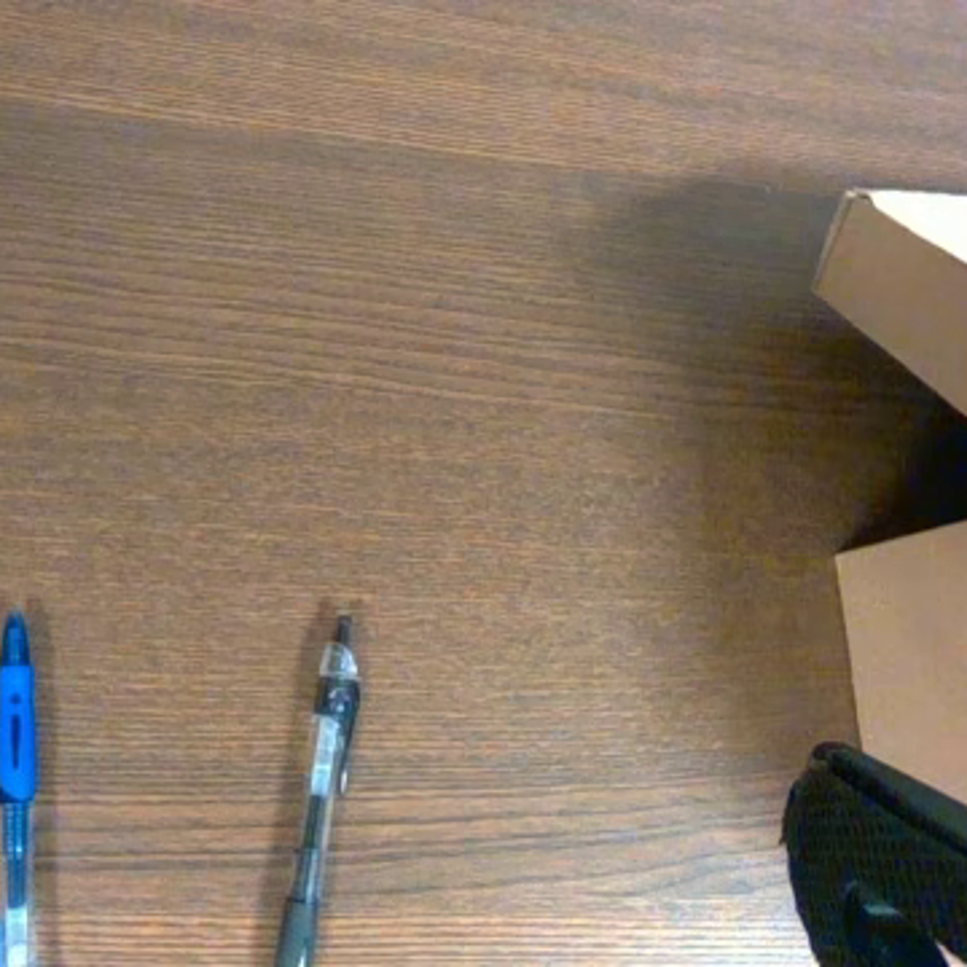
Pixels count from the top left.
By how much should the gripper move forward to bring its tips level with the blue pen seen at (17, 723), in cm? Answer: Looks like 13.5 centimeters.
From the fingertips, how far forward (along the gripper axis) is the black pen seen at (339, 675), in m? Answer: 0.159 meters ahead.
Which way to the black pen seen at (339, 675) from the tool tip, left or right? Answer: Left!
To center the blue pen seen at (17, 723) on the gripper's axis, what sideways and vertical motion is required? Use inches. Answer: Aligning the claw with the blue pen seen at (17, 723) in the gripper's frame takes 4.3 inches to the left and 4.3 inches down.
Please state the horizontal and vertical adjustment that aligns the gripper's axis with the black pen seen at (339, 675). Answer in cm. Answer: It's 1.3 centimeters to the left and 11.0 centimeters down in the gripper's frame.
